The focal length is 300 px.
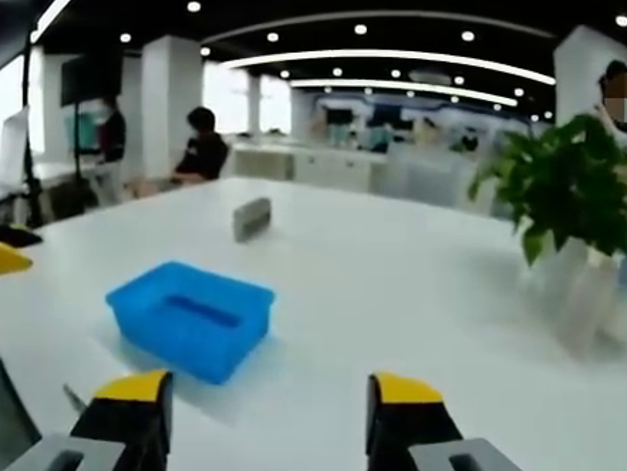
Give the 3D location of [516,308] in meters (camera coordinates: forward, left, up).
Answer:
(0.420, -0.353, -0.123)

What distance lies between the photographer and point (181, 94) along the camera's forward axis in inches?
133.01

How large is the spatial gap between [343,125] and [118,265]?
5.419 metres

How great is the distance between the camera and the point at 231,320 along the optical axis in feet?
1.159

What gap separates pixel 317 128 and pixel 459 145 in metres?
2.716

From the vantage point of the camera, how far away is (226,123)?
210.27 inches

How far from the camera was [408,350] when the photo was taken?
0.334 meters

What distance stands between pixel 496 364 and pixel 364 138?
5.431 m

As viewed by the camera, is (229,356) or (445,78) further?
(445,78)

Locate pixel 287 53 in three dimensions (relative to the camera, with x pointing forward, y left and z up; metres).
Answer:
(4.551, 0.343, 3.162)

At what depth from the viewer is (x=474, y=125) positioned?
15.069 feet

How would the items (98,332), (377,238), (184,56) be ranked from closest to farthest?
(98,332)
(377,238)
(184,56)

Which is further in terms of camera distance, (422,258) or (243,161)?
(243,161)

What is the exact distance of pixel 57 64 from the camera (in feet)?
7.957

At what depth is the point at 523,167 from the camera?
0.442m

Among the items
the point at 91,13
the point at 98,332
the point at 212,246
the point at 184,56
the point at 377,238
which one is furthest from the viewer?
the point at 184,56

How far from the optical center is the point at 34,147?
2.487m

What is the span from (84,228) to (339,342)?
0.679m

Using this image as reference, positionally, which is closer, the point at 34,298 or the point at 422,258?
the point at 34,298

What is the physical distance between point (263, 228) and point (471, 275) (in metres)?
0.471

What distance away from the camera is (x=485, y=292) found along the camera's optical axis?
0.473 metres

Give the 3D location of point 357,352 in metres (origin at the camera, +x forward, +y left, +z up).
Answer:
(0.330, -0.054, -0.134)

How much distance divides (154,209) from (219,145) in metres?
1.493
